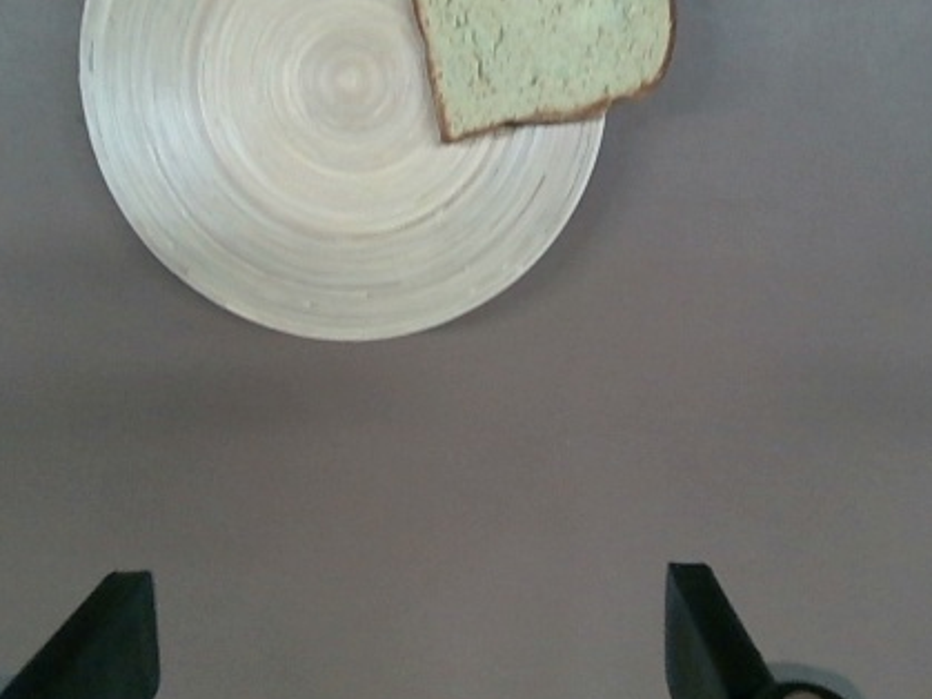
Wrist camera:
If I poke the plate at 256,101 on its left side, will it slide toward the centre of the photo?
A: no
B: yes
B
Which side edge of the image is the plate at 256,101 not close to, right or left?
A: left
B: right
B
